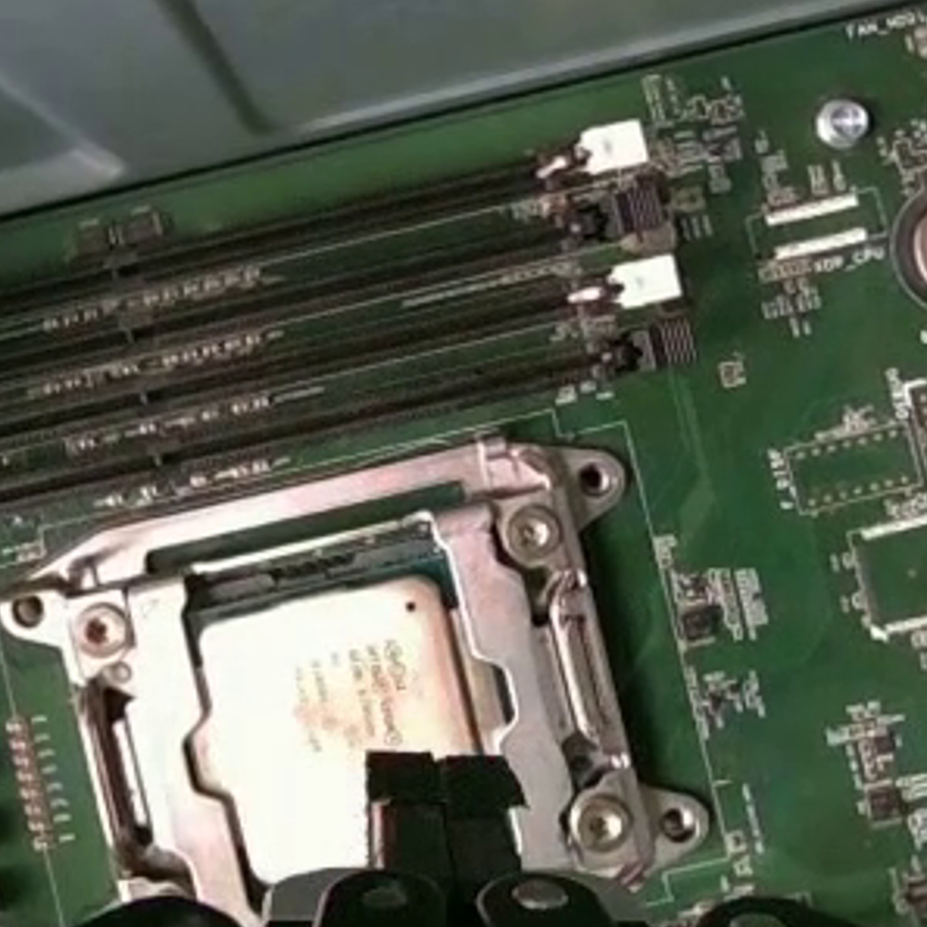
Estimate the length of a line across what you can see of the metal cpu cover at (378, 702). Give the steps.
Physical span ≈ 8.2 cm
Edge pixels: (90, 770), (601, 650)
Span in the image = √((601 − 90)² + (770 − 650)²) = 525 px
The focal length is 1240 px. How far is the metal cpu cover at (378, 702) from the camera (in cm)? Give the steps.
Depth = focal length × physical span / span in the image = 1240 × 8.2 / 525 = 19.4 cm
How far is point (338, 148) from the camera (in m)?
0.200
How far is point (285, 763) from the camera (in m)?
0.191
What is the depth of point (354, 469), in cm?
19.7
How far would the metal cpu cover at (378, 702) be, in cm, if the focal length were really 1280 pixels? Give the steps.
Depth = focal length × physical span / span in the image = 1280 × 8.2 / 525 = 20.0 cm
